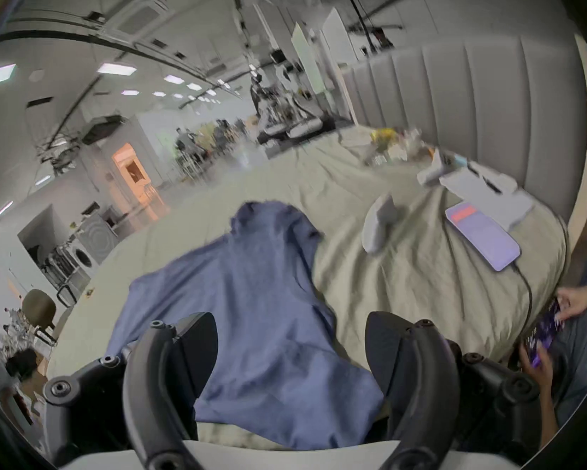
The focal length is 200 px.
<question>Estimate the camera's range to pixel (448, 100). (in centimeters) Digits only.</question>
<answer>37.4</answer>
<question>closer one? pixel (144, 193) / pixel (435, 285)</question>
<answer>pixel (435, 285)</answer>
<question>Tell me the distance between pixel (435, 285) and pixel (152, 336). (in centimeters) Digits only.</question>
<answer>32.4</answer>
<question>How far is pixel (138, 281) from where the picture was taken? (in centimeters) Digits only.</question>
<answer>58.7</answer>
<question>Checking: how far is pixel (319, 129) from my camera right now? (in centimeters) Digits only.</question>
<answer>258.0</answer>
